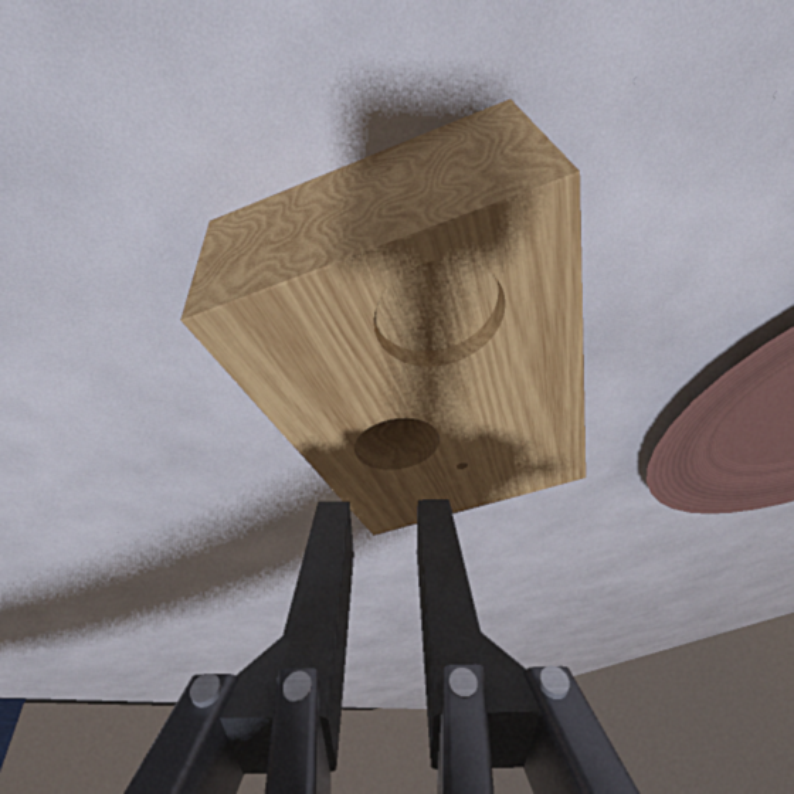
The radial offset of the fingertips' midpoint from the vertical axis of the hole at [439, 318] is 4.1 cm.
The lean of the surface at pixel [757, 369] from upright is 80°.
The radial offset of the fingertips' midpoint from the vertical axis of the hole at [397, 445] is 2.3 cm.
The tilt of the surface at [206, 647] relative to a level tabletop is 0°.
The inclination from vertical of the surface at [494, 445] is 90°.
